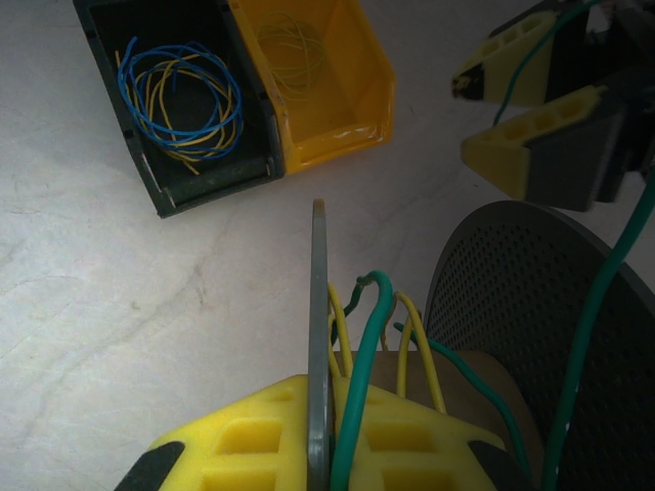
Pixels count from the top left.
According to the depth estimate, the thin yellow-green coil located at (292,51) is 17 inches from the camera.
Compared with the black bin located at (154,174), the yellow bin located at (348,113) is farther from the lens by 5 inches.
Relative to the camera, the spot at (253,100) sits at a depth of 14 inches.
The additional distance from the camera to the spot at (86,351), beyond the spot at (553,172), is 6 inches.
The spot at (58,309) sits 14 inches from the camera.
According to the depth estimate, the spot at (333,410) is 3 inches from the camera.
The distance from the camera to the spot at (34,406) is 13 inches.
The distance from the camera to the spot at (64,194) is 14 inches.
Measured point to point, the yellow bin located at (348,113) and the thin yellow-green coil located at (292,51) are 4 inches apart.
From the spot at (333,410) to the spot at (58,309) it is 14 inches.
